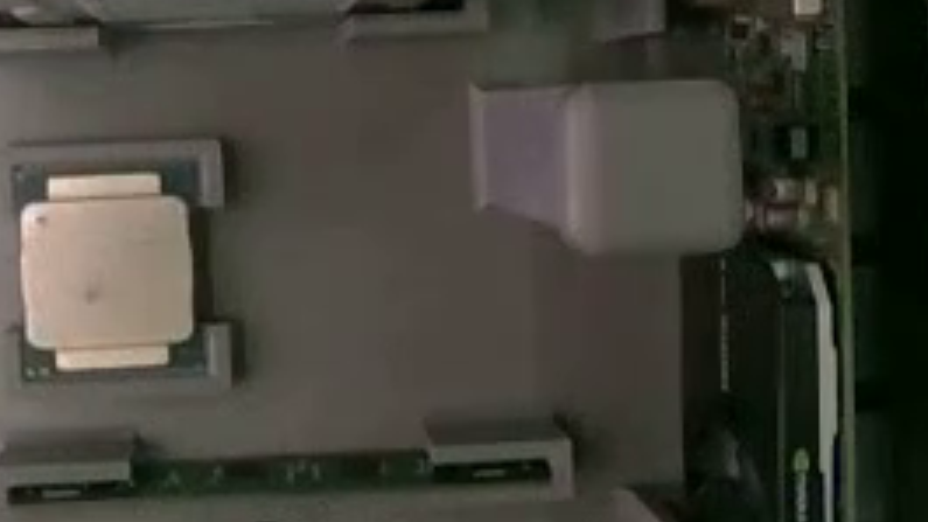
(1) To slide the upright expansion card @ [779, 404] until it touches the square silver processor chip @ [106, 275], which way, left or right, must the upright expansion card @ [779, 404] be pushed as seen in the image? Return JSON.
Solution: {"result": "left"}
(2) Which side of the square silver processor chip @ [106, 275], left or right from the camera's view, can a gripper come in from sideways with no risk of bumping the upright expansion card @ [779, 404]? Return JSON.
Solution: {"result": "left"}
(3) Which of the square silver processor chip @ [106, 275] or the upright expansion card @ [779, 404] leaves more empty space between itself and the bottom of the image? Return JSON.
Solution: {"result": "the square silver processor chip"}
